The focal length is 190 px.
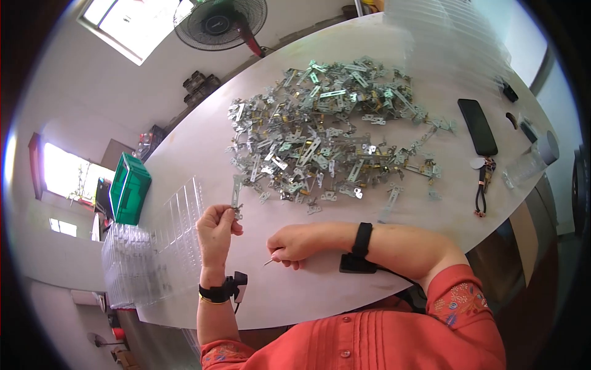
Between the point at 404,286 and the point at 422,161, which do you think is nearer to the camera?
the point at 404,286

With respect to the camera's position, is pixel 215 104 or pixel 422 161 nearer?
pixel 422 161

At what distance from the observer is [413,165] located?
0.353 metres

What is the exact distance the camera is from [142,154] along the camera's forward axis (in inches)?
83.43

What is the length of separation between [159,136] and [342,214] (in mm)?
3241

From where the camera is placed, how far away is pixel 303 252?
1.061ft

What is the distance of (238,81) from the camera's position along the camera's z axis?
65.7cm

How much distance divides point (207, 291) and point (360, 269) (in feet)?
0.998

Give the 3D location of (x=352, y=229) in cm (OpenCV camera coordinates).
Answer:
(8.9, 6.2, 30.5)

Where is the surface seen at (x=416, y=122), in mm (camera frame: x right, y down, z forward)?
(281, -166, 367)

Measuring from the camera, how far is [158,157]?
0.762 m

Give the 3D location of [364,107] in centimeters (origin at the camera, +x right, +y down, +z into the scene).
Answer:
(15.8, -20.4, 40.9)

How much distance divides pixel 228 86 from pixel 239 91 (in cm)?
11.2

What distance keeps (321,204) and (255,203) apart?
17.4 cm

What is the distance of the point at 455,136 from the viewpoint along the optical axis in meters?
0.325

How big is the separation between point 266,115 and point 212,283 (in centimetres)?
43.5

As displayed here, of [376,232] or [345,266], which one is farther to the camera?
[345,266]

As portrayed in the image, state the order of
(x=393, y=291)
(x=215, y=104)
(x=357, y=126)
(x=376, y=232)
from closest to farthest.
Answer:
(x=376, y=232) → (x=393, y=291) → (x=357, y=126) → (x=215, y=104)

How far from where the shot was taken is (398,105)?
382mm

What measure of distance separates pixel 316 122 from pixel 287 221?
24.7 cm

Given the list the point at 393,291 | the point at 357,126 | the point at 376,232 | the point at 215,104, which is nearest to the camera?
the point at 376,232

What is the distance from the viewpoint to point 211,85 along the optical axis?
2.070 m

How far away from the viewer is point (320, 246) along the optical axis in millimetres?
315
